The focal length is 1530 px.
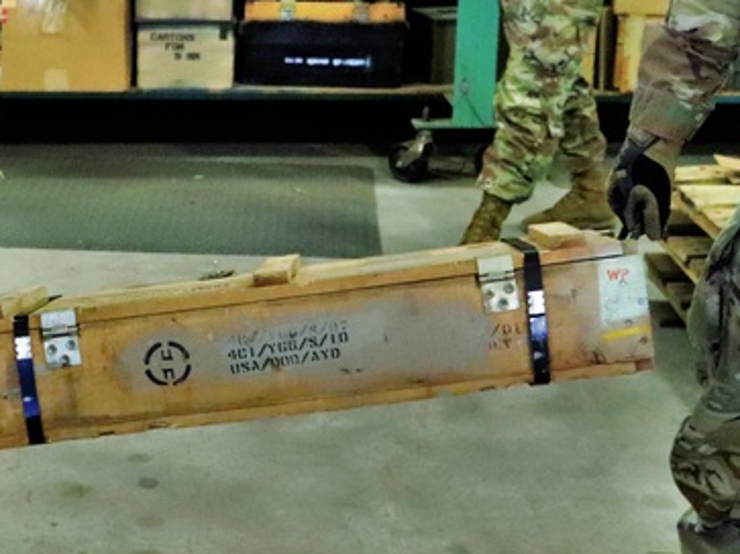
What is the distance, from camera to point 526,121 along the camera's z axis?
475 cm

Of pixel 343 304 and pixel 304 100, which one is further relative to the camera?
pixel 304 100

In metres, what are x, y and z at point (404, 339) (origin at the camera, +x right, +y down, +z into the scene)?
(0.07, 0.12, 3.13)

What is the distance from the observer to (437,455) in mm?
3647

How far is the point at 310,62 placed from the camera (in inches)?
235

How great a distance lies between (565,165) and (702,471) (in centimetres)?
311

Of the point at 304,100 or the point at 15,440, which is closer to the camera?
the point at 15,440

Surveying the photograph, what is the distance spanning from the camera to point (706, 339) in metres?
2.48

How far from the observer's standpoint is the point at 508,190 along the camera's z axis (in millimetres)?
4831

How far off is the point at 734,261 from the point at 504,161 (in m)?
2.40

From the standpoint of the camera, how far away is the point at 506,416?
12.7ft

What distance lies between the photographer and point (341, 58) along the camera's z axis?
5970 mm

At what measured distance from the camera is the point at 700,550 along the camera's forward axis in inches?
106

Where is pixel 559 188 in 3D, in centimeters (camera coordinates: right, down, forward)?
(71, -34, 583)

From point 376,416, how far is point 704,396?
1401 millimetres

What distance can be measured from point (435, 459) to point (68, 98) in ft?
10.9

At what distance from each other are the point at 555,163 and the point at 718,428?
323 cm

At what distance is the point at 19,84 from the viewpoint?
5.77 meters

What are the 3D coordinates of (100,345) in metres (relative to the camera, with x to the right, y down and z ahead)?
(-0.53, 0.13, 2.99)

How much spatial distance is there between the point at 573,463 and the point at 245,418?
89cm
